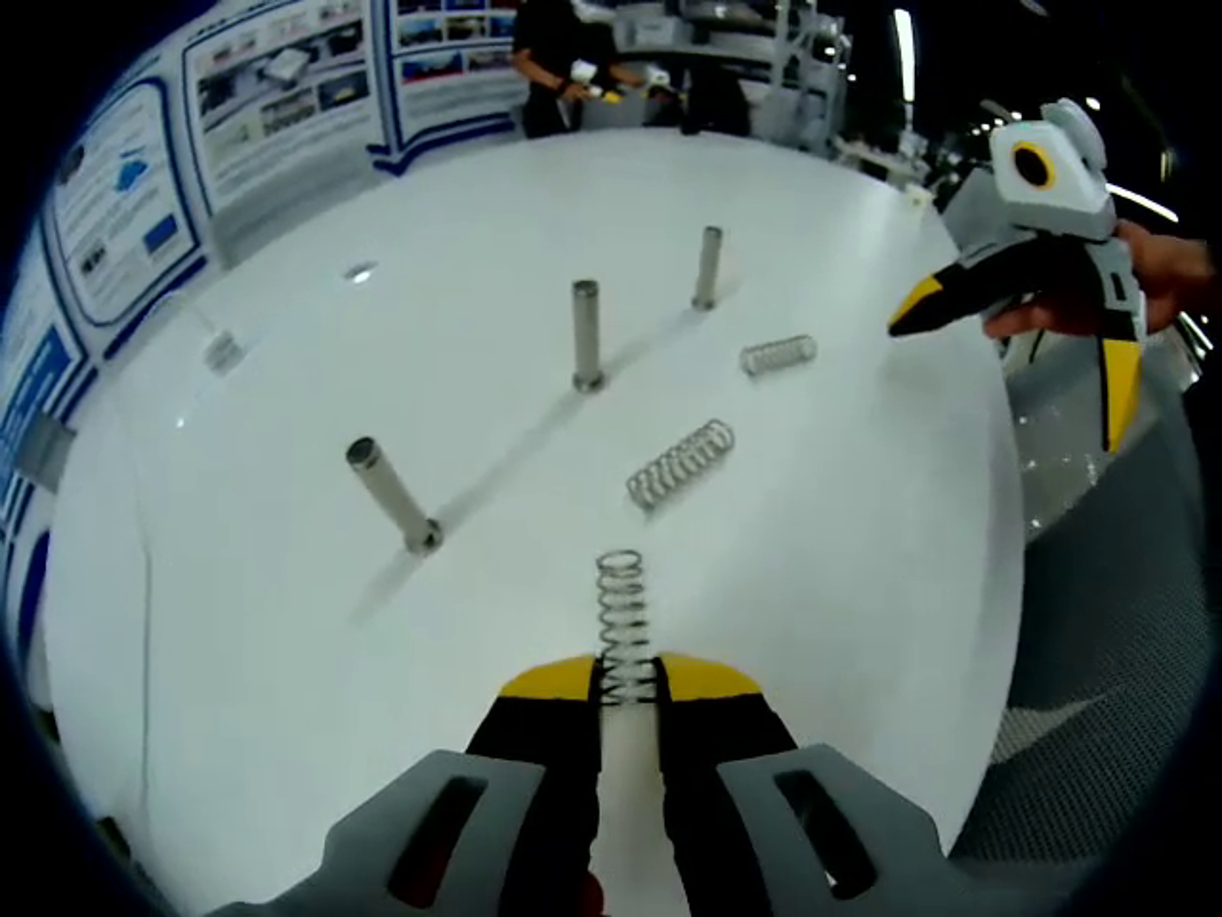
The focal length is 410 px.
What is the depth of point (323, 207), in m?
0.601
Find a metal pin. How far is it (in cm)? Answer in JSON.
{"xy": [587, 381], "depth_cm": 20.3}
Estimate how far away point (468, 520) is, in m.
0.161
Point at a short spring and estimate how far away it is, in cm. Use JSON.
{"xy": [625, 658], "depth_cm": 12.9}
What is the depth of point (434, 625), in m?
0.133
